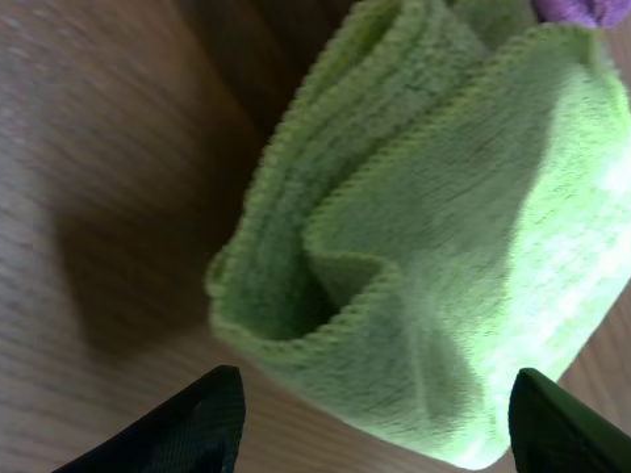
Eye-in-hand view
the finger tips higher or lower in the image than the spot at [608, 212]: Lower.
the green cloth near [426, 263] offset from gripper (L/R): 1.5 centimetres right.
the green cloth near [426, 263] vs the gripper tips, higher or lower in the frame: Higher.
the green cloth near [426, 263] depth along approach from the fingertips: 2.8 centimetres.
